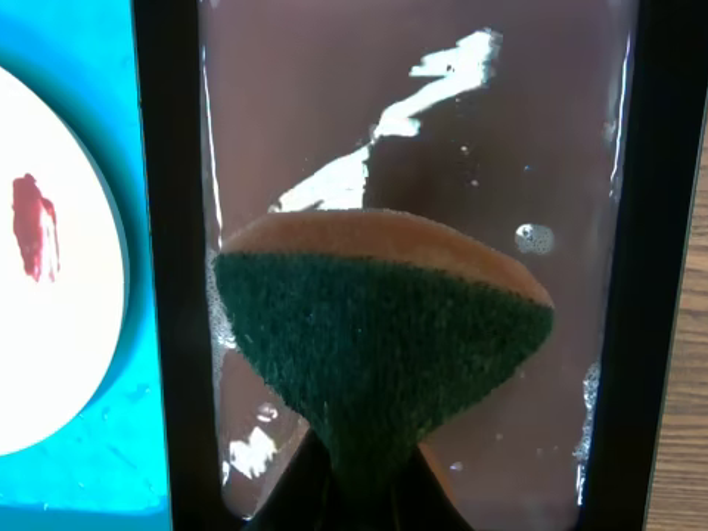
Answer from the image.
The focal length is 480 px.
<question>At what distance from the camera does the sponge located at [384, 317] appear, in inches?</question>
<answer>2.6 in.</answer>
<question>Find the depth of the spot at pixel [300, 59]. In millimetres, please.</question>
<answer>193 mm.</answer>
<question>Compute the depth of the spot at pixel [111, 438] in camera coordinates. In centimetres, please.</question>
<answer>23.8 cm.</answer>
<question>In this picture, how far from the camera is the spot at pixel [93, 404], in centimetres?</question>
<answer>23.5 cm.</answer>
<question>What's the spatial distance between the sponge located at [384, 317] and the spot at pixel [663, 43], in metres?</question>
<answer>0.173 m.</answer>
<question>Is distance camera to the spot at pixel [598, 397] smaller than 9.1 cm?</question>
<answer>No.</answer>
